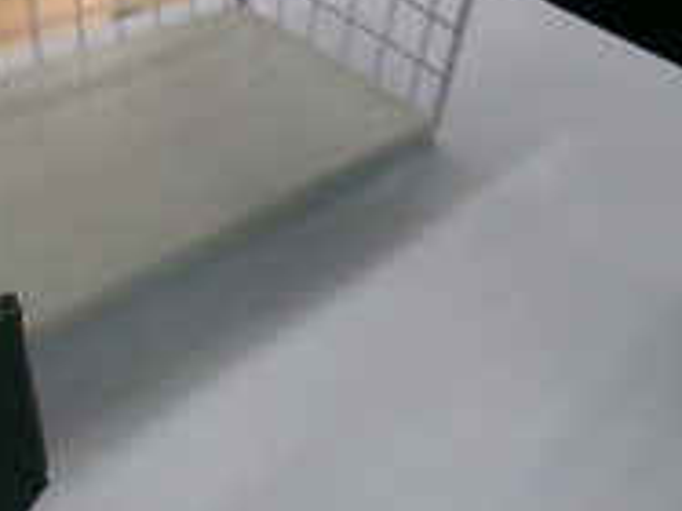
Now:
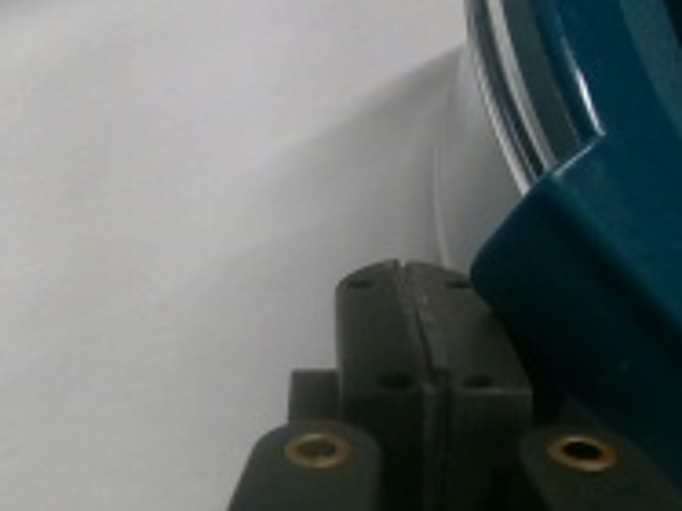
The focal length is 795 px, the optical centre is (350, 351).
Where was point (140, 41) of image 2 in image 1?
out of view
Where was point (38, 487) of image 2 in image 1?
out of view
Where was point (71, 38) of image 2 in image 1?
out of view
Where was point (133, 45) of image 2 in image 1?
out of view
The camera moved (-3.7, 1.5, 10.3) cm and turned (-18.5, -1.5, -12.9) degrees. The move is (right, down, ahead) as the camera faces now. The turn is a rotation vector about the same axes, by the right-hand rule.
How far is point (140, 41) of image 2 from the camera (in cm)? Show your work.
Same point in image 1: out of view, so can't triangulate
Depth ~ 14.8 cm
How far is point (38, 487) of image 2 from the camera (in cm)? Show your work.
Same point in image 1: out of view, so can't triangulate
Depth ~ 11.5 cm
